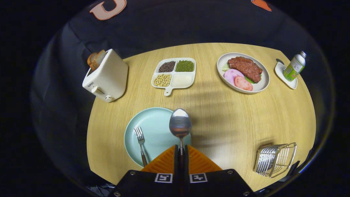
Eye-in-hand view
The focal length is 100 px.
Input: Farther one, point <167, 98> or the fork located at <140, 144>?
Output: Point <167, 98>.
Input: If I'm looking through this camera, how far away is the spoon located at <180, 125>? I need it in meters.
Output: 0.146 meters.
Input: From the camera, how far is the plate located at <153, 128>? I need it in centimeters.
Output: 29.8 centimeters.
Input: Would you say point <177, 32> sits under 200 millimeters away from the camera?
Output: No.
